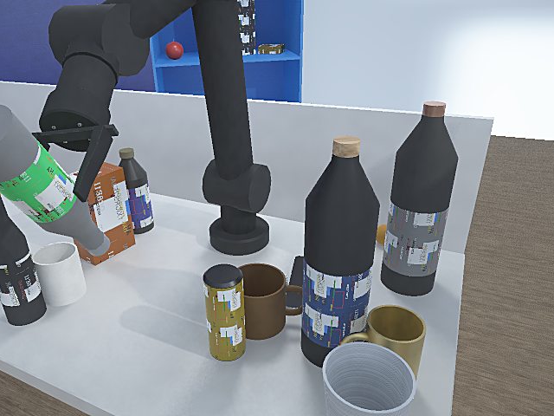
For point (394, 265) versus the bottle @ (137, 191), the deeper object is the bottle @ (137, 191).
The depth of the mug @ (60, 276) is 68.4 centimetres.
The actual distance between the bottle @ (137, 191) and the mug @ (60, 276) is close to 25.6 centimetres.
